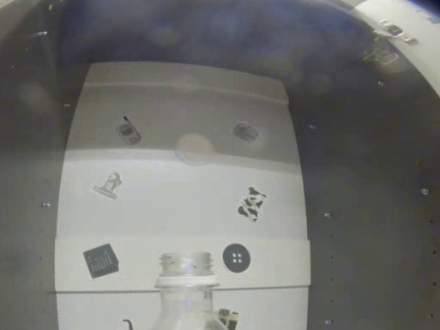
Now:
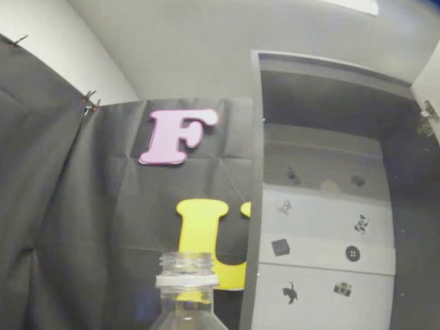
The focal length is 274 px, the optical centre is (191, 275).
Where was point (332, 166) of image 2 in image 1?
[200, 112]
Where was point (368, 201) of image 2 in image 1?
[263, 165]
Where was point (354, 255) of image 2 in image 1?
[239, 260]
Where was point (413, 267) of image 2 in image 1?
[349, 280]
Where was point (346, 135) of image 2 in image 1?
[229, 72]
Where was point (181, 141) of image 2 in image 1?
out of view
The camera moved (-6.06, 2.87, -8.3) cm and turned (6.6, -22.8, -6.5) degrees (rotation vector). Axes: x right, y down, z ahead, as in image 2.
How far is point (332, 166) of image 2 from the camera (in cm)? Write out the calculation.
Match in image 1: (200, 112)
Lens distortion: too large to triangulate
Estimated depth ≈ 20.3 cm
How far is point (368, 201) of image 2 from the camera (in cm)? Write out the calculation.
Match in image 1: (263, 165)
Lens distortion: too large to triangulate
Estimated depth ≈ 19.2 cm
